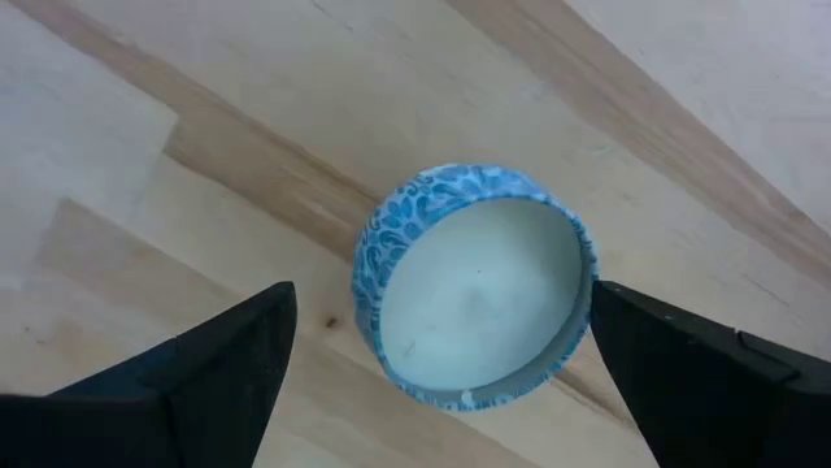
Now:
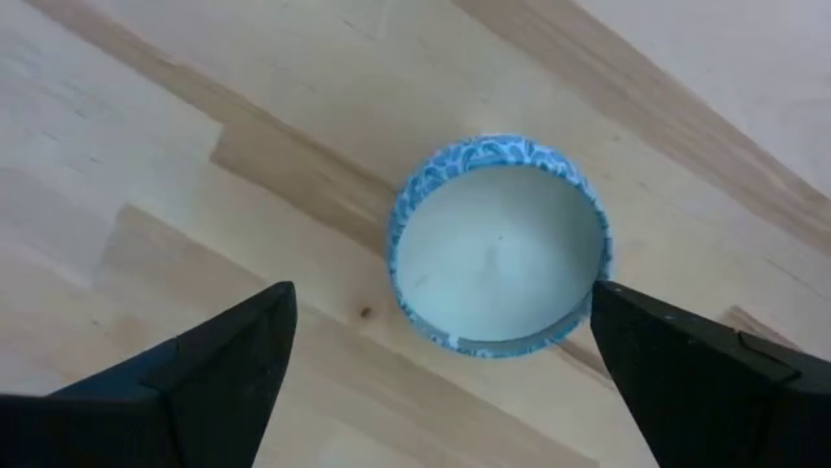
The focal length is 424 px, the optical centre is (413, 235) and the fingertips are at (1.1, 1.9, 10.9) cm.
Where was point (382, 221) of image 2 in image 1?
[351, 224]
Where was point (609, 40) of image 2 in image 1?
[599, 45]
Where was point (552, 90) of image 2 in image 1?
[540, 96]
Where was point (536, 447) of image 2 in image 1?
out of view
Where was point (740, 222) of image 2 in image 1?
[722, 239]
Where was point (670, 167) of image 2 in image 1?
[655, 178]
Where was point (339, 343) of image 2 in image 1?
[304, 356]
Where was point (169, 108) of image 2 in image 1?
[118, 94]
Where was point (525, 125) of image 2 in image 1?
[511, 134]
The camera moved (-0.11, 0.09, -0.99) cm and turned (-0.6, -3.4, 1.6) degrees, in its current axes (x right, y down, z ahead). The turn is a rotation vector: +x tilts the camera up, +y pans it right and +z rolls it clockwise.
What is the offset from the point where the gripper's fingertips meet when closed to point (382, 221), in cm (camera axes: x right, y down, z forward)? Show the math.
Match in image 1: (351, 224)
Lens distortion: small
Corrected for the turn = (351, 224) rotated by (0.6, 3.4, -1.6) degrees = (376, 221)
Parallax in x = 376 − 382 = -6 px, too small to triangulate
Depth ≈ 14.9 cm
Right of the camera = (x − centre x) × depth / focal length = (382 − 413) × 14.9 / 424 = -1.1 cm
Down from the camera = (y − centre y) × depth / focal length = (221 − 235) × 14.9 / 424 = -0.5 cm
From the fingertips = (right, down, depth) − fingertips = (-1.1, -0.5, 14.9) − (1.1, 1.9, 10.9) = (-2.2, -2.4, 4.0) cm
If I closed now, would that point be between the fingertips? no
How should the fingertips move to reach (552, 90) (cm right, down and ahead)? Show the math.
Match in image 1: (540, 96)
Lens distortion: small, but the parallax is too slight for a reliable depth
Depth ≈ 13.1 cm
Right of the camera = (x − centre x) × depth / focal length = (552 − 413) × 13.1 / 424 = 4.3 cm
Down from the camera = (y − centre y) × depth / focal length = (90 − 235) × 13.1 / 424 = -4.5 cm
From the fingertips = (right, down, depth) − fingertips = (4.3, -4.5, 13.1) − (1.1, 1.9, 10.9) = (3.2, -6.4, 2.2) cm
If I closed now, would that point be between the fingertips? no
